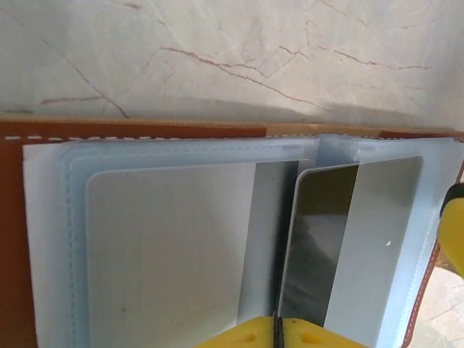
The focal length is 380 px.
Prompt: If a person carried the open card holder seen at (x=3, y=281) to the grey credit card seen at (x=316, y=244), would they be moving it farther from the camera or closer to the camera?
Response: Farther.

Prompt: Would a person carrying the grey credit card seen at (x=316, y=244) over to the open card holder seen at (x=3, y=281) have to move it toward the right or the left side of the photo?
Response: Left.

Prompt: up or down in the image to move the gripper toward the open card holder seen at (x=3, y=281)?
Response: Up.

Prompt: Up or down: which image direction moves the gripper toward the grey credit card seen at (x=316, y=244)?
Response: Up.

